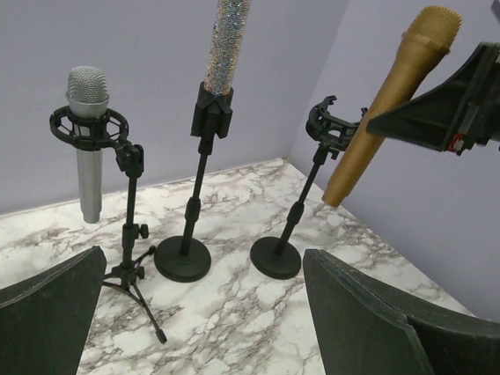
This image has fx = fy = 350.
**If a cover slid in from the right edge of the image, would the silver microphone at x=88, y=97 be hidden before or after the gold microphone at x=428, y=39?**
after

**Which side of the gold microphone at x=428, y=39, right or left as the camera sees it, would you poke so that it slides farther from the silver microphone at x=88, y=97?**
left

